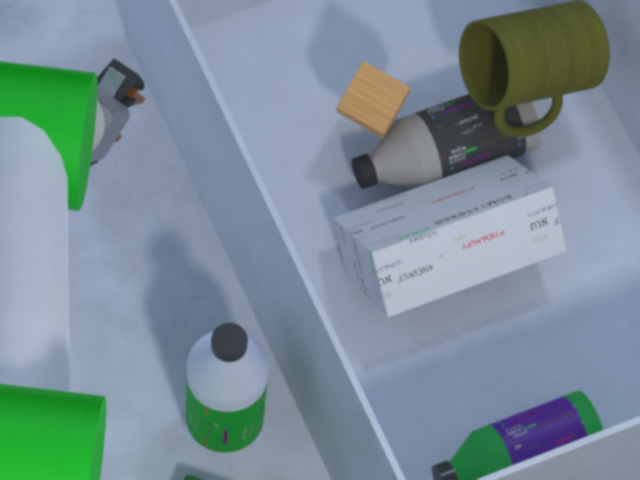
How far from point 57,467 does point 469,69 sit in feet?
2.925

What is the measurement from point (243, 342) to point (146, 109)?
0.372 meters

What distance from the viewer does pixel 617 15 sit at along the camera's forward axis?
95.46 inches

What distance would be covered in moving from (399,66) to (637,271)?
299 mm

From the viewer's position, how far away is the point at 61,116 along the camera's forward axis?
6.202 ft

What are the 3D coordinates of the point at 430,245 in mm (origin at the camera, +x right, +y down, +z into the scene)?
(95, 5, 2320)

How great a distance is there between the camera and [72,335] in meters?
2.379

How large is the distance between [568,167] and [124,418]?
47.9cm

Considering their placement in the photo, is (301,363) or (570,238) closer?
(301,363)

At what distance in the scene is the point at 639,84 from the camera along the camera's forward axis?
7.977 feet

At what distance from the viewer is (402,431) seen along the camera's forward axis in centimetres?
235.2

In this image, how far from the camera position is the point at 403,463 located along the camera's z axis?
7.670ft

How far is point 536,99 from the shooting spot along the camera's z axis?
93.77 inches

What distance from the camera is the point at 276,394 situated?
2364 mm

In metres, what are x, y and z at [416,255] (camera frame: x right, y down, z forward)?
(0.083, 0.013, 2.319)
